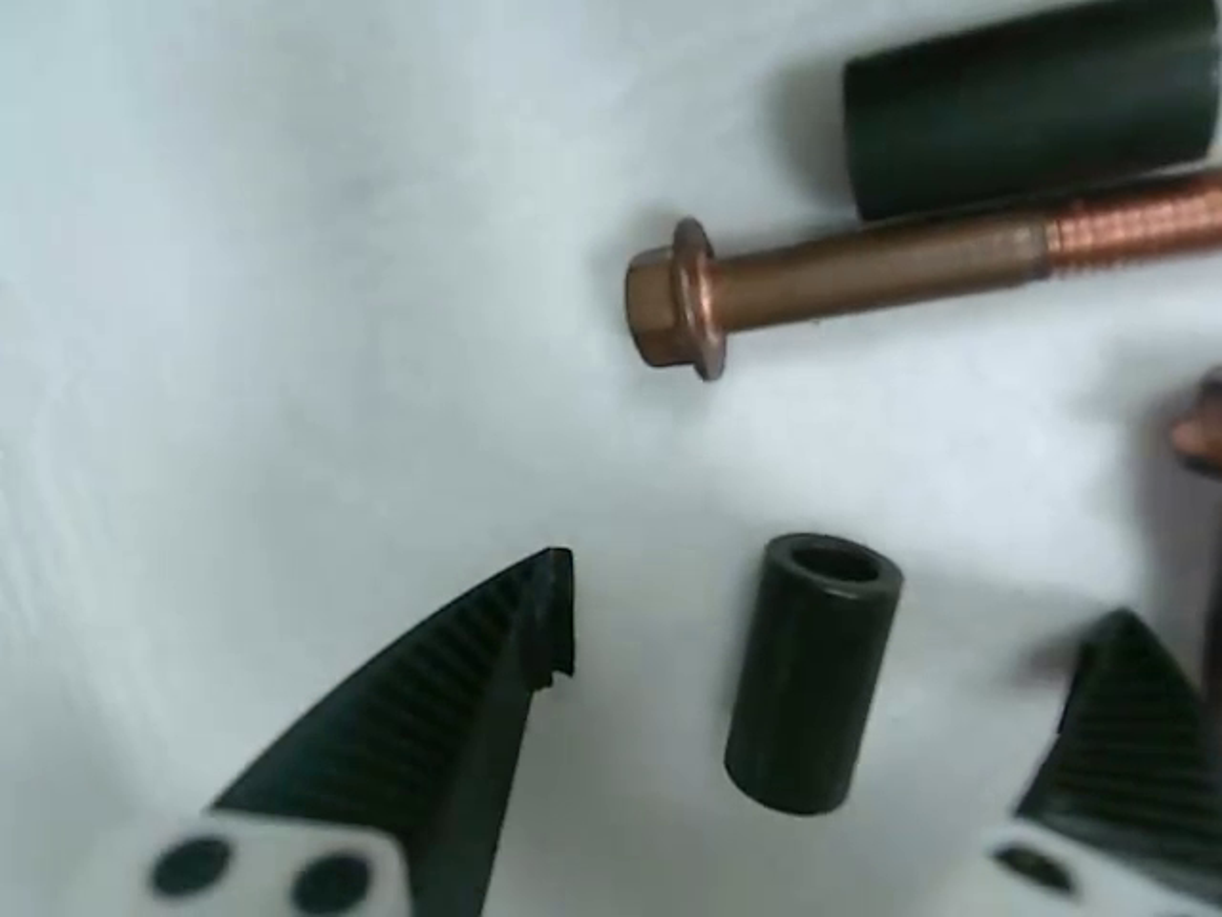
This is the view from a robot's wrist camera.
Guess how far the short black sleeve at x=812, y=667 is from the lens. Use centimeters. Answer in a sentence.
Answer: From the viewpoint of this photo, the short black sleeve at x=812, y=667 is 11.1cm away.
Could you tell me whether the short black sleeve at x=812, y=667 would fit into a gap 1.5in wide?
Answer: yes
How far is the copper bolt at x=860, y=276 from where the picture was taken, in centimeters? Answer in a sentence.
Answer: Measured from the camera, the copper bolt at x=860, y=276 is 9.8cm away.
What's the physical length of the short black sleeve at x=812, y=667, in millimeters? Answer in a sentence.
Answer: Physically, the short black sleeve at x=812, y=667 is about 38mm in length.
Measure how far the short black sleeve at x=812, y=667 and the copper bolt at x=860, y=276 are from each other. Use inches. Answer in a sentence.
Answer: The copper bolt at x=860, y=276 lies at a distance from the short black sleeve at x=812, y=667 of about 2.0in.
